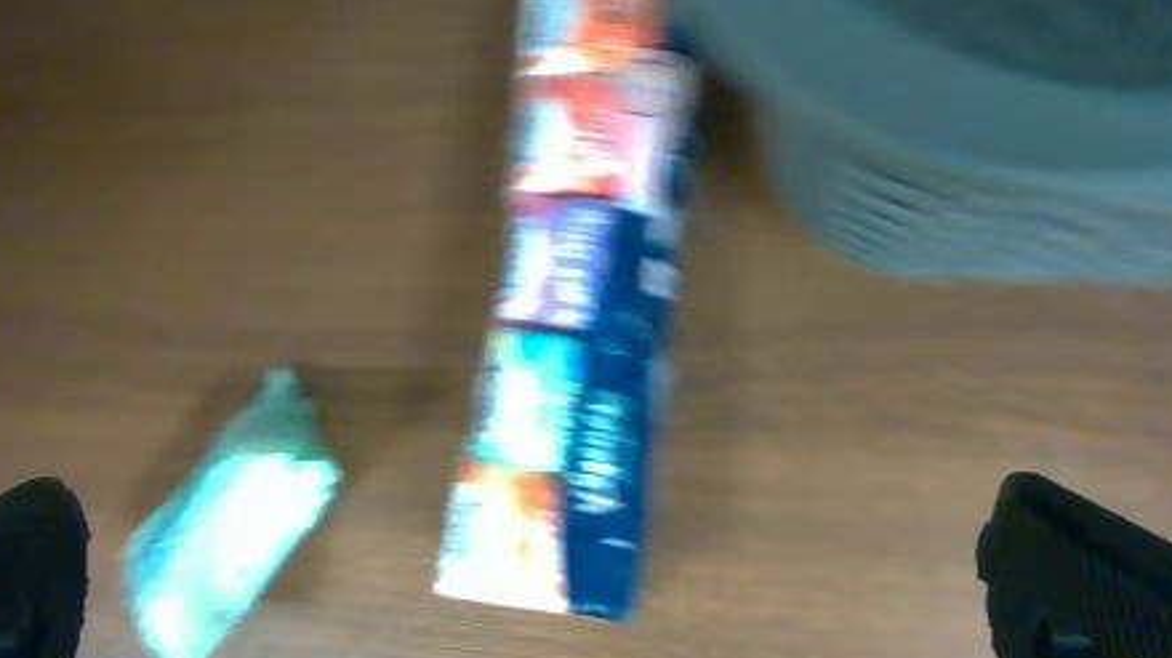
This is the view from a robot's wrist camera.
The real-world width of the teal wipes packet is close to 2.2 inches.
The overall length of the teal wipes packet works out to 4.3 inches.
